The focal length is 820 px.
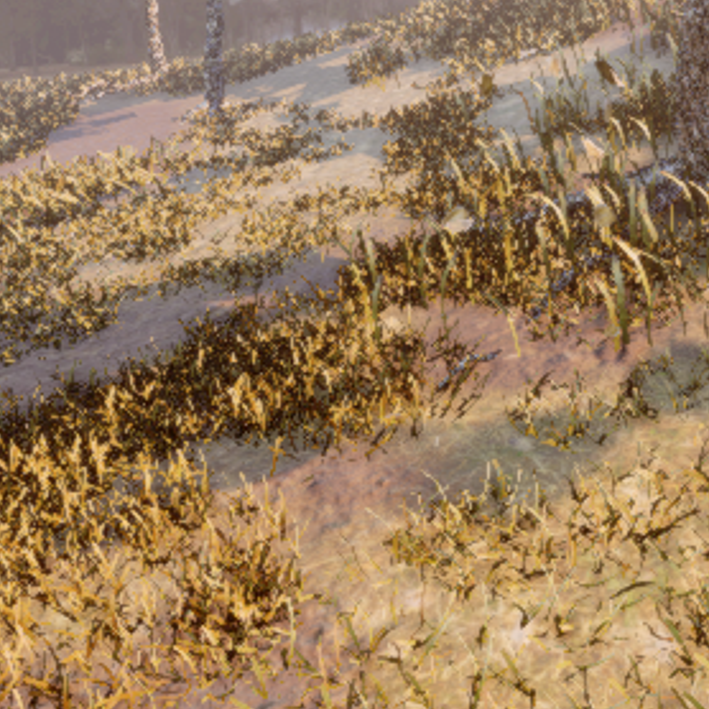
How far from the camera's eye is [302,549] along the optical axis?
7.04 metres

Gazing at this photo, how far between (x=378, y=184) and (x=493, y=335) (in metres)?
8.09

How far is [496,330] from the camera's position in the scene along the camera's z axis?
962 cm

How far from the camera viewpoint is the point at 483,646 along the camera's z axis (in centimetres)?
572

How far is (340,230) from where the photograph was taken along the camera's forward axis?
1457 centimetres

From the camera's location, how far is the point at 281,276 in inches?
516

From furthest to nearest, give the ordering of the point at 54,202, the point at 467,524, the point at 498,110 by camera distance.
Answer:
the point at 54,202 > the point at 498,110 > the point at 467,524

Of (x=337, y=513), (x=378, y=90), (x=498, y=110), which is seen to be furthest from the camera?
(x=378, y=90)

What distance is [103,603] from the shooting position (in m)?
6.77

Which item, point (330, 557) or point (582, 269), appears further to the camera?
point (582, 269)

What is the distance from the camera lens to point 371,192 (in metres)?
15.7

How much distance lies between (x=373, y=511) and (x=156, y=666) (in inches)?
82.0

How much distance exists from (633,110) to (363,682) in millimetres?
13676

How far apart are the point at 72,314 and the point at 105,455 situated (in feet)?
16.5

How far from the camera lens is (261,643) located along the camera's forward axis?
20.5 feet

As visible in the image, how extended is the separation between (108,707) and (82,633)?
88 centimetres

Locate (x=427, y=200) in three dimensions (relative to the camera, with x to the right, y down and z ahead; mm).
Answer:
(1299, -2775, 14067)

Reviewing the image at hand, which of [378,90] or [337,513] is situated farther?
[378,90]

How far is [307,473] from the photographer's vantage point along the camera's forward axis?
8.01m

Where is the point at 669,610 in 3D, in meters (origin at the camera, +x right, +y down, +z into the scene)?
(2.09, 1.65, 5.57)

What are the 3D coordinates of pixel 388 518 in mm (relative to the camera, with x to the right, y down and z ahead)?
(309, 1326, 7114)

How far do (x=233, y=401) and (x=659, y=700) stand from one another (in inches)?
204

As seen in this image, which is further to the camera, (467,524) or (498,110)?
(498,110)
